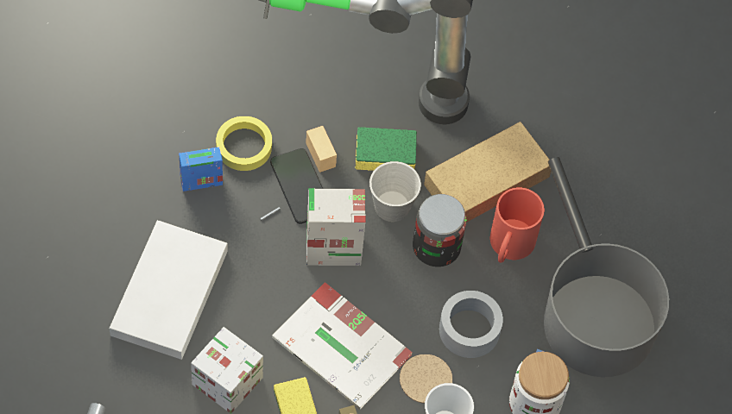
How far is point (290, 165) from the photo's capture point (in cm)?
368.9

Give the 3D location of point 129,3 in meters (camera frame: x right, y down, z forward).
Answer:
(-0.439, -0.377, 3.845)

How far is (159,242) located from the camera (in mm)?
3575

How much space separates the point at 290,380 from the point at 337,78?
1.999 ft

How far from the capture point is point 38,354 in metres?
3.50

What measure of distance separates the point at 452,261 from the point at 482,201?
0.12 m

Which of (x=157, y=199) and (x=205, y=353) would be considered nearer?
(x=205, y=353)

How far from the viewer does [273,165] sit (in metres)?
3.69

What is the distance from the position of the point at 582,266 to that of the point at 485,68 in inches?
18.02

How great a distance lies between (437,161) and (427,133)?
0.200ft

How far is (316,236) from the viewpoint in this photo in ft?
11.52

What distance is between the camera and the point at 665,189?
146.20 inches

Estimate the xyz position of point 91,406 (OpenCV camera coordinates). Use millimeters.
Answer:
(-454, 331, 3432)

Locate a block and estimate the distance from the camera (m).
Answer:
(321, 148), 3.668 m

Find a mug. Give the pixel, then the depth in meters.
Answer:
(516, 223), 3.660 meters

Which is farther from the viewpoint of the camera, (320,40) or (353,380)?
(320,40)

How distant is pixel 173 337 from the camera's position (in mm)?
3491

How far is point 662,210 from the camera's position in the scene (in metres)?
3.69
